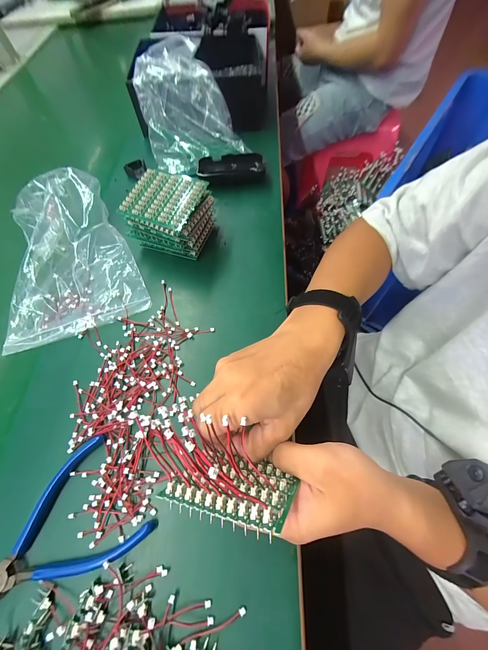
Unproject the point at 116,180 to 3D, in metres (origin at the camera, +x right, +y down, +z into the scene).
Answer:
(-0.225, -0.256, 0.467)

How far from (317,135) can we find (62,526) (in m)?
1.147

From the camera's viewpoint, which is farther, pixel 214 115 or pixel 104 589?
pixel 214 115

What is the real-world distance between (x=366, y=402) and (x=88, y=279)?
16.95 inches

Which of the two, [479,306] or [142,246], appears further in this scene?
[142,246]

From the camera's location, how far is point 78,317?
332 millimetres

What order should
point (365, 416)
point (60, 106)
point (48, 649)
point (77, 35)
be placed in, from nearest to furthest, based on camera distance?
point (48, 649)
point (365, 416)
point (77, 35)
point (60, 106)

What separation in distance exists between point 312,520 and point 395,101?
126.6cm

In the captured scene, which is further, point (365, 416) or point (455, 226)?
point (365, 416)

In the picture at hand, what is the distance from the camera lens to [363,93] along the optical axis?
853 millimetres

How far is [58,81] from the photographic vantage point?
1.119 m

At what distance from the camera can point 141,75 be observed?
451 millimetres

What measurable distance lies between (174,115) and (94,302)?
360 millimetres

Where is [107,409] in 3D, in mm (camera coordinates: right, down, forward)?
(-144, 90, 280)

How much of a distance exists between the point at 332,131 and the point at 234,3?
1.480 ft

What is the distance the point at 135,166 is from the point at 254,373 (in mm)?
470

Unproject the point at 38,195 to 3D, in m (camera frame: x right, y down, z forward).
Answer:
(-0.273, -0.172, 0.352)

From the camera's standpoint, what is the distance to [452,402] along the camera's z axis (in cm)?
29.3

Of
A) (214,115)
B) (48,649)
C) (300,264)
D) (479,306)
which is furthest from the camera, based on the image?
(300,264)

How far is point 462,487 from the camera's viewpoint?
0.671 feet

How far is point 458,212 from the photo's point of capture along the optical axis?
23.2 centimetres

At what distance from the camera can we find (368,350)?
0.438 meters

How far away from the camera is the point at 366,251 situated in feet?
0.965
